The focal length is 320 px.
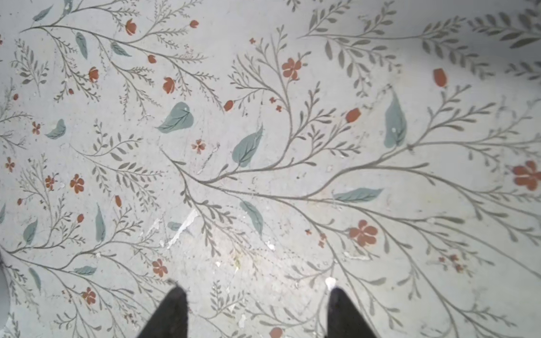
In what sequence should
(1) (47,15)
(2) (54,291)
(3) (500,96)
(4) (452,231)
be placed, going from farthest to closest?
(2) (54,291) → (1) (47,15) → (4) (452,231) → (3) (500,96)

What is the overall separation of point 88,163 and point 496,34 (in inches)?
11.98

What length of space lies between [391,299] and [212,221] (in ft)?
0.413

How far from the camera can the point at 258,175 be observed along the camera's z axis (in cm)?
22.5

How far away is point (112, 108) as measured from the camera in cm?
25.8

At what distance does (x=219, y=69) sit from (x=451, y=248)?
0.176 metres

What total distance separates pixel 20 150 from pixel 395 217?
0.336m

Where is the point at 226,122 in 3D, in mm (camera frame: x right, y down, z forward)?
(-31, -32, 225)

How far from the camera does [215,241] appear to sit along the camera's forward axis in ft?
0.807

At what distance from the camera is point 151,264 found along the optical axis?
0.890ft

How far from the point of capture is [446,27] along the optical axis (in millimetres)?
171

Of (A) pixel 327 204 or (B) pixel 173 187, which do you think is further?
(B) pixel 173 187

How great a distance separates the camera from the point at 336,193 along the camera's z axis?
20.9 centimetres

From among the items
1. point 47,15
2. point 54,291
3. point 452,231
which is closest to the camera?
point 452,231

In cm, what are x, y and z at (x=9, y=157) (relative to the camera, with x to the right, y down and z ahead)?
(-25.9, -1.2, 31.2)

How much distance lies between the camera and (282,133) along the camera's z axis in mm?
213

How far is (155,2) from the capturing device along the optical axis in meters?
0.227

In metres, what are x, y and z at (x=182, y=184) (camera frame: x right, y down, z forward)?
(-0.067, 0.010, 0.247)

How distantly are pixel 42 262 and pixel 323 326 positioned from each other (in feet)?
0.886

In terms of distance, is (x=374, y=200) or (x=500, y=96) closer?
(x=500, y=96)

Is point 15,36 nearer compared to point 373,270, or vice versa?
point 373,270

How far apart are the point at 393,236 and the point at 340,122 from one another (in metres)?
0.071

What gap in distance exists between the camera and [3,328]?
357 mm
